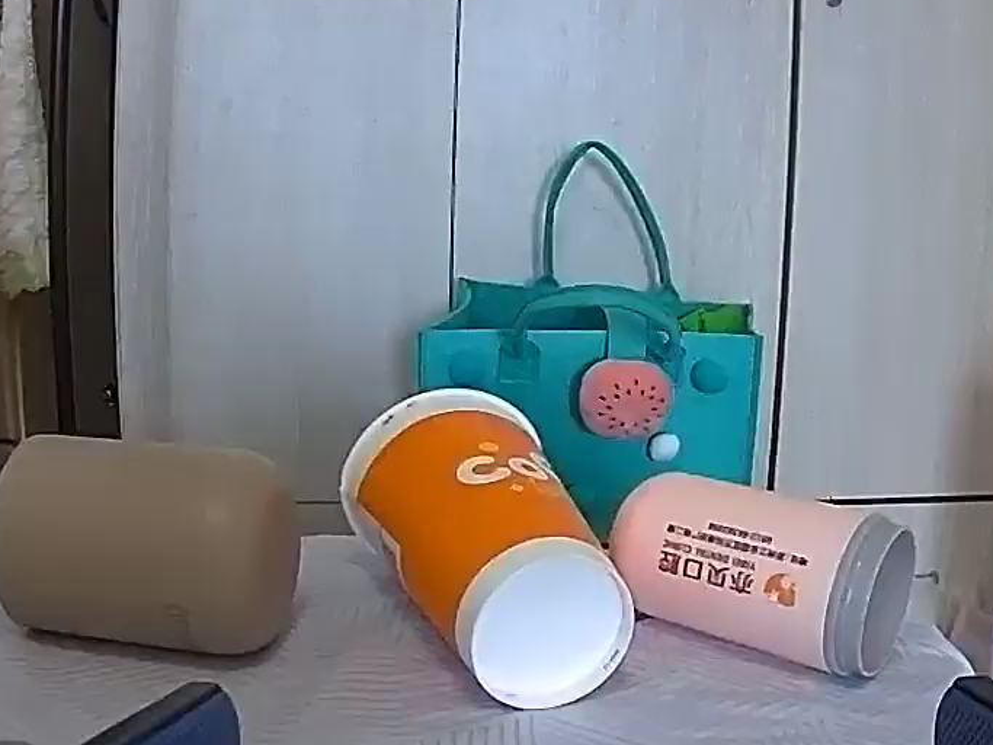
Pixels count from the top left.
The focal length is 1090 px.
Input: Determine the physical width of the orange cup at 492,546. Give it in centimetres.
Output: 6.8 cm
Input: how far away is the orange cup at 492,546 from the camera in this shot
Give it in centimetres.
Output: 36.1 cm
Input: Please compute the straight-line distance between the orange cup at 492,546 and the pink cup at 753,568. Give it in centimetres.
Output: 9.9 cm
